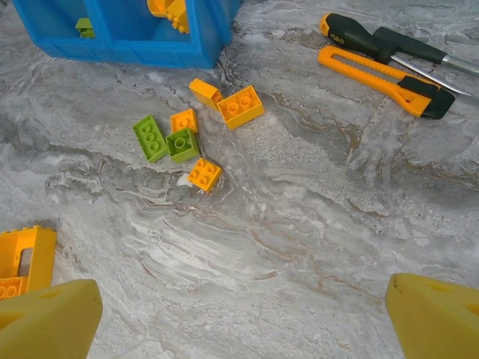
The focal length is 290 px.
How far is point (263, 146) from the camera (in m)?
0.343
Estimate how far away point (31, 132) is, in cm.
46.9
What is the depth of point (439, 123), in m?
0.295
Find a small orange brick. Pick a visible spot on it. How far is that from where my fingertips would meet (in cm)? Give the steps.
Where the fingertips would meet: pixel (243, 290), depth ≈ 9.3 cm
Small orange brick: pixel (203, 174), depth ≈ 34.2 cm
Forward = object depth - fingertip depth = 34.2 - 9.3 = 24.9 cm
Right of the fingertips ≈ -4.4 cm
Down from the fingertips ≈ -4.1 cm
Total distance = sqrt(forward^2 + right^2 + down^2) = sqrt(24.9^2 + (-4.4)^2 + (-4.1)^2) = 25.6 cm
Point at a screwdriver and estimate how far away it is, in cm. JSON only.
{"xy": [355, 35], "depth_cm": 33.0}
